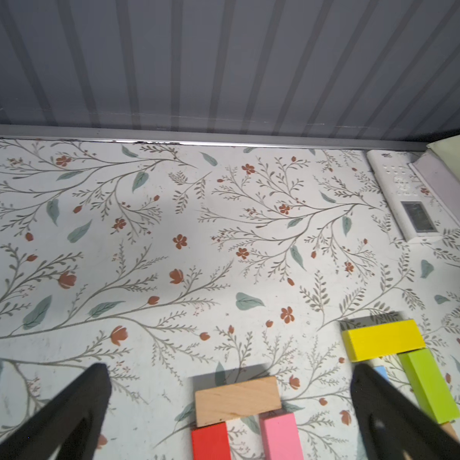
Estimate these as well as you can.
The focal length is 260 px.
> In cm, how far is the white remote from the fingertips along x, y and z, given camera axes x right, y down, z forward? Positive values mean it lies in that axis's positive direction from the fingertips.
[25.8, -12.9, 30.7]
